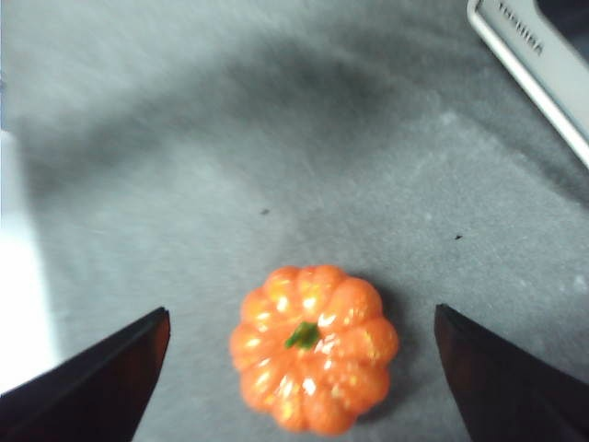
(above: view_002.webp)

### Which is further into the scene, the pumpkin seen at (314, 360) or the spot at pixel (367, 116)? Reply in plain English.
The spot at pixel (367, 116) is further away.

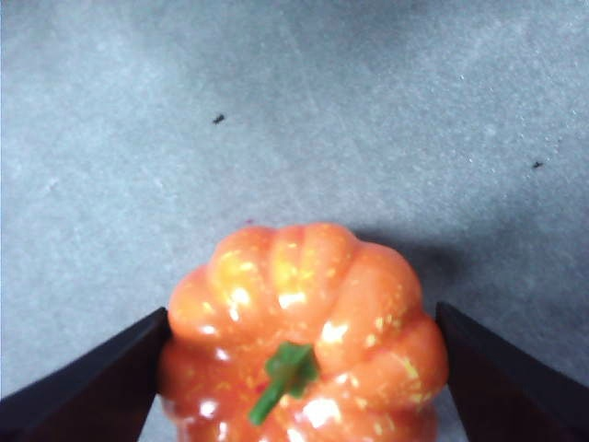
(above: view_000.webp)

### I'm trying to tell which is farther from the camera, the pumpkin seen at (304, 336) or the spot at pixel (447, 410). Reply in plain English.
The spot at pixel (447, 410) is further.

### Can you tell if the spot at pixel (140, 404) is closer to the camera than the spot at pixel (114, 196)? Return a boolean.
True

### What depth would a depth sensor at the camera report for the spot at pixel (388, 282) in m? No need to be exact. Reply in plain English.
Depth: 0.10 metres.

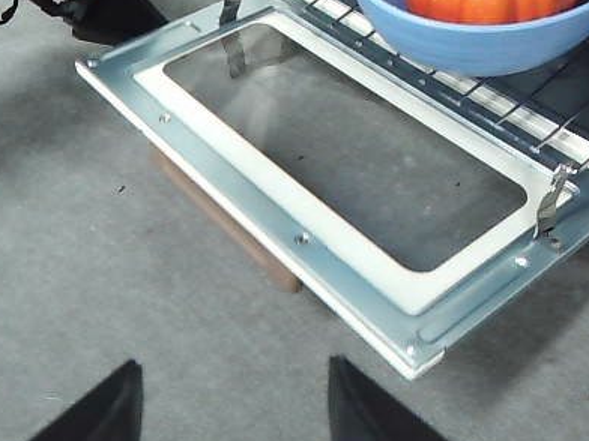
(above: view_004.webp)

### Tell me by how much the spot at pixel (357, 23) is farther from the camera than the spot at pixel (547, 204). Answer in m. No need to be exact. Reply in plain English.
Just about 0.11 metres.

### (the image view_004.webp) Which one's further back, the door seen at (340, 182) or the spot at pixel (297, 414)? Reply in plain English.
The farther one is the door seen at (340, 182).

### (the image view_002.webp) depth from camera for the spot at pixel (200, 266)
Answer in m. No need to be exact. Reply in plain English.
It's 0.27 metres away.

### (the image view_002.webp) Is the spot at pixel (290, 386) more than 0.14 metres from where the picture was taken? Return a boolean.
True

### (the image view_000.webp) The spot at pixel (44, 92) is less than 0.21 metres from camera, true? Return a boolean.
True

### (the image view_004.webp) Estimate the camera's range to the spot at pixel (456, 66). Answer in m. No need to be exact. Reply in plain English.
0.33 metres from the camera.

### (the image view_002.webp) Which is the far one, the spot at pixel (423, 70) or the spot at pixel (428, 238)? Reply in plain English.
The spot at pixel (423, 70), it's more distant.

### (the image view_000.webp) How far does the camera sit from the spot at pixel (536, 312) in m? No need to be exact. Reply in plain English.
About 0.14 metres.

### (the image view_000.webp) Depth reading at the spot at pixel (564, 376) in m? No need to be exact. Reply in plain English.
It's 0.08 metres away.

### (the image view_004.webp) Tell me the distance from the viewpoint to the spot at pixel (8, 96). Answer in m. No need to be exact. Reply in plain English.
Estimated at 0.51 metres.

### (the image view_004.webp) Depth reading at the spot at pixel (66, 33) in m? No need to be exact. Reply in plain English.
About 0.55 metres from the camera.

